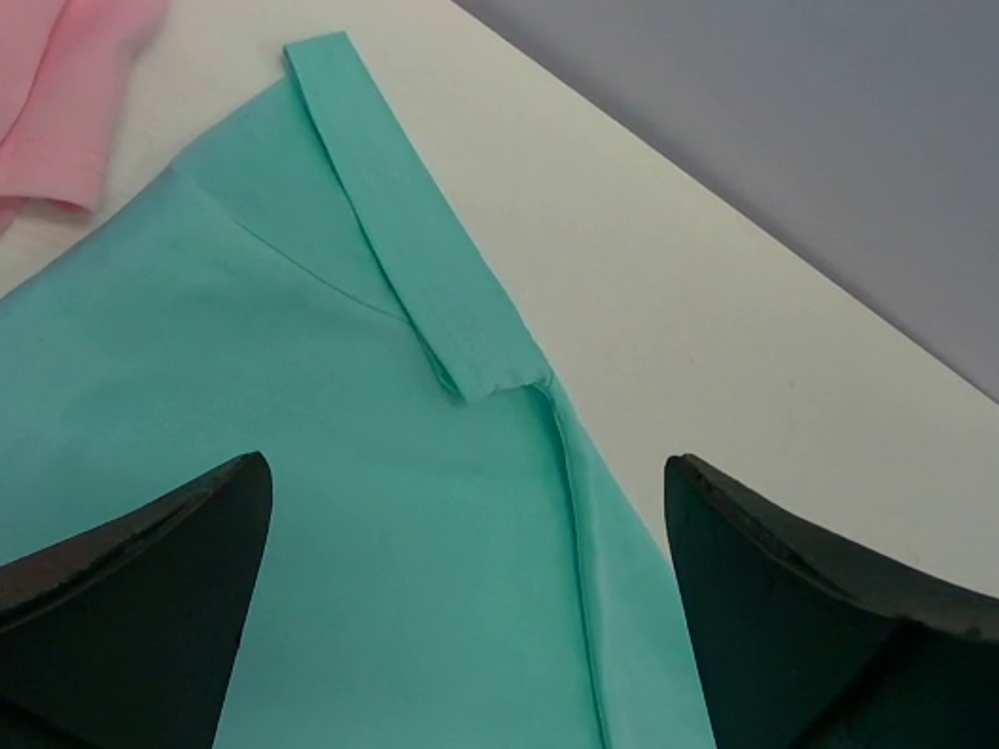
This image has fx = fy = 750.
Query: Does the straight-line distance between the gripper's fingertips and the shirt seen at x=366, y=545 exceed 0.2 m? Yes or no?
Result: no
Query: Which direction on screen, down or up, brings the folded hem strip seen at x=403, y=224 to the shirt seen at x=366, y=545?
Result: down
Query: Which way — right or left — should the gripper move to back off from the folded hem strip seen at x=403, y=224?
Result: right
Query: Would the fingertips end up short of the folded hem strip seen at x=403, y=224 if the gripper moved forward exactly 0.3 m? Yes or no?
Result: no
